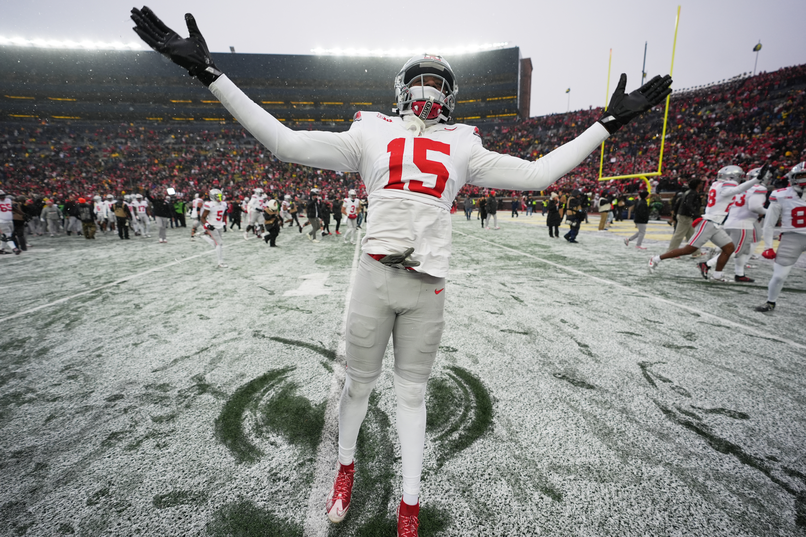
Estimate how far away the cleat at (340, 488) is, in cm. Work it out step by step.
Endpoints: (351, 463), (336, 522)
Actual size ≈ 31.3 cm
Size in pixels = √((351 - 336)² + (522 - 463)²) = 61 px
Focal length ≈ 360 px
Depth = focal length · actual size / size in pixels = 360 · 31.3 / 61 = 184.7 cm
